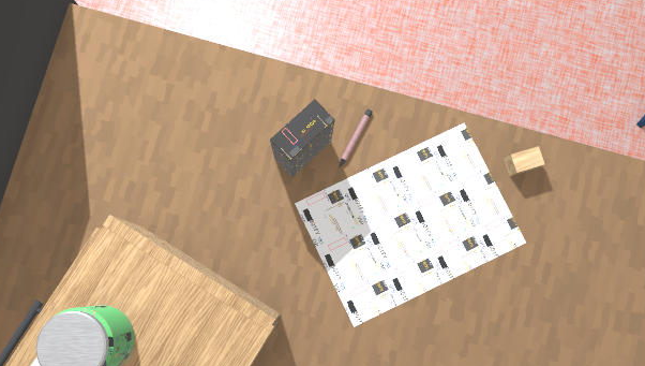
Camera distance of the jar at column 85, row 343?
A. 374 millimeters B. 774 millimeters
B
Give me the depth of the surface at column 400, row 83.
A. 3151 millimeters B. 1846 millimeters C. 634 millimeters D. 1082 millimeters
B
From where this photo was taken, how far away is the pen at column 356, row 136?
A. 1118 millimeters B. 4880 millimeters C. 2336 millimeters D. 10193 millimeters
A
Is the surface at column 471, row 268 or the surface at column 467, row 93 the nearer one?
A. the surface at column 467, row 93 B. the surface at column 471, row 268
B
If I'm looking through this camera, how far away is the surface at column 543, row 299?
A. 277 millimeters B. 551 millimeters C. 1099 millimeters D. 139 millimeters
C
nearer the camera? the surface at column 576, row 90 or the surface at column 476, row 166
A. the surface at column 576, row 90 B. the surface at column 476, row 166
B
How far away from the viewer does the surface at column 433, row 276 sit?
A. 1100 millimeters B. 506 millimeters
A
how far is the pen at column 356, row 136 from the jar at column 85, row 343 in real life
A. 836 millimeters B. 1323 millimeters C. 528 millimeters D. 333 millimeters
C
